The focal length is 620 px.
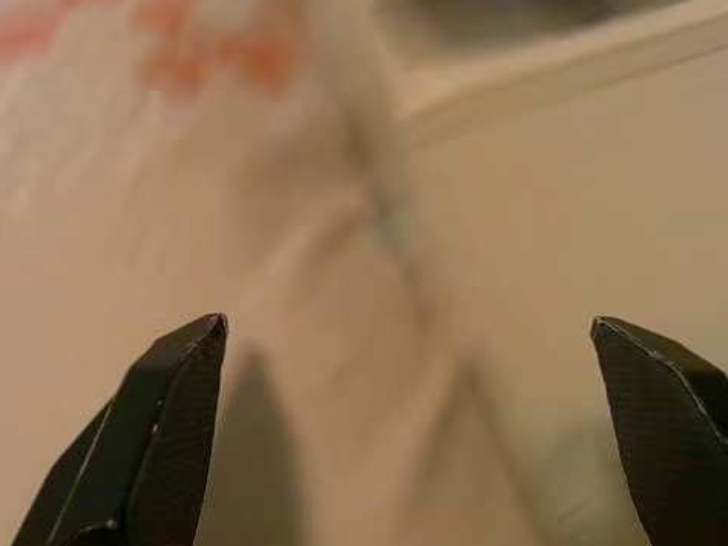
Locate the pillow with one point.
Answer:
(101,203)

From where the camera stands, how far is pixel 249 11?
0.237 metres

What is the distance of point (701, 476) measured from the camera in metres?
0.080

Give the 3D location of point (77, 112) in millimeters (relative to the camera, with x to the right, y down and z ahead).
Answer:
(-83, -47, 178)

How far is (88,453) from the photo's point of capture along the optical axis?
0.074 m

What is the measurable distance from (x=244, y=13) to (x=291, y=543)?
0.194m

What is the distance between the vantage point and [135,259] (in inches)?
5.74

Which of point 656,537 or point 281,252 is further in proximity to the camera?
point 281,252

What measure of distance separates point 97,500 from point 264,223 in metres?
0.104

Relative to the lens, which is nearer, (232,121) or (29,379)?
(29,379)

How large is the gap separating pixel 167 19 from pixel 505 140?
16.3 centimetres

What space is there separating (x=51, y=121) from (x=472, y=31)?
251 mm

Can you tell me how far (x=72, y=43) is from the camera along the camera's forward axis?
0.201 m

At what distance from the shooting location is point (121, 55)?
197 millimetres

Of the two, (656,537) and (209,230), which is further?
(209,230)

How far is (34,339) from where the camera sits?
0.439 ft

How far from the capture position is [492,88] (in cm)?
31.4

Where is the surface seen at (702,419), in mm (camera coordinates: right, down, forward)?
(43, 18, 79)
